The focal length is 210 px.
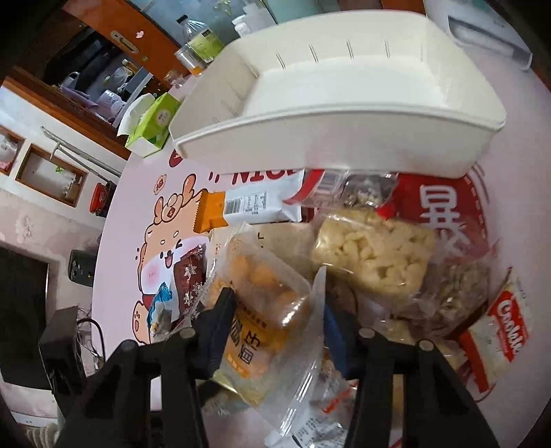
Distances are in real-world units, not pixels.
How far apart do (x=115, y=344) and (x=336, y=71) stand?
2.004ft

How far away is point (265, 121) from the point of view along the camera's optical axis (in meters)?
0.13

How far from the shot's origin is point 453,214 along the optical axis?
132 mm

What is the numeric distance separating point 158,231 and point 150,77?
1590 millimetres

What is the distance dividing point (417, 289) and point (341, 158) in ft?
0.40

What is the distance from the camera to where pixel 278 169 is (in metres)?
0.21

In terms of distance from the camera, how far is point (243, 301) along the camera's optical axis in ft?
0.40

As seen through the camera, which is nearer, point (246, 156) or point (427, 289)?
point (427, 289)

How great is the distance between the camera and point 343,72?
22.3 cm

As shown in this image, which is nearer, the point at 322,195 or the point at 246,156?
the point at 322,195

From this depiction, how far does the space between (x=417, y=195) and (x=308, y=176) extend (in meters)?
0.10

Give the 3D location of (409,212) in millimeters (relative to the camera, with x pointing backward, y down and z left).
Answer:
(-151, -21, -112)

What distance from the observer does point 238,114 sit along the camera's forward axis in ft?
0.91

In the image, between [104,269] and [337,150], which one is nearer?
[337,150]

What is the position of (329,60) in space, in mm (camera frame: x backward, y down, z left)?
(-239, -282, -85)

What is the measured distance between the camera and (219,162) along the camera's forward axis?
0.714 ft

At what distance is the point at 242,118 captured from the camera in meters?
0.14

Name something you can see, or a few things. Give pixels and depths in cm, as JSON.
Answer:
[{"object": "orange puff packet", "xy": [269, 310], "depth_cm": 11.6}]
